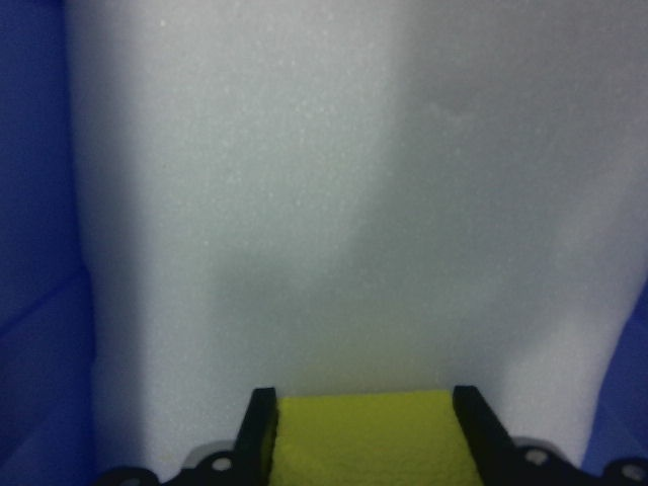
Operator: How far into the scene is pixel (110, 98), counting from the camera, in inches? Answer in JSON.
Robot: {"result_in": 4.9}
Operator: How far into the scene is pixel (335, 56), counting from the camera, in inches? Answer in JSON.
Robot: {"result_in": 4.8}
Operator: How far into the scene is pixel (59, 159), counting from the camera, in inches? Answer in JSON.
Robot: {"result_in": 4.9}
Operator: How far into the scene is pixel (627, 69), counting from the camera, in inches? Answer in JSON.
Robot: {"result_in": 4.8}
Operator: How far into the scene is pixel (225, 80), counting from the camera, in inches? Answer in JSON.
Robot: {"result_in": 4.9}
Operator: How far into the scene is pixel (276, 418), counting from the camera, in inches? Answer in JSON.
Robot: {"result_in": 5.6}
